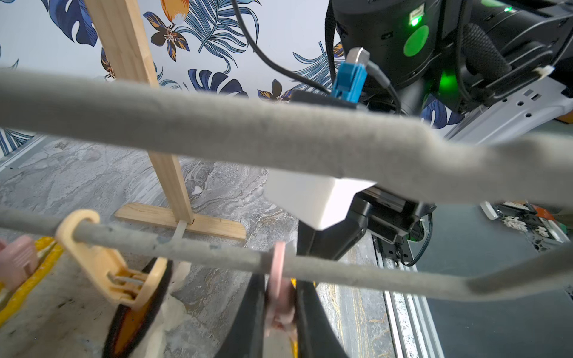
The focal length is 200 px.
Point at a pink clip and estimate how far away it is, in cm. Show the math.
Pixel: (279, 317)
Edges: (266, 291), (294, 290)
Size in pixels = √((294 - 266)² + (291 - 290)²) = 28 px
Physical size ≈ 1.2 cm
Distance from the camera = focal length × physical size / size in pixels = 200 × 1.2 / 28 = 8.6 cm
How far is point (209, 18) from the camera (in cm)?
52.7
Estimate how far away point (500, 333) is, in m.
0.39
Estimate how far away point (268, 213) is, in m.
0.43
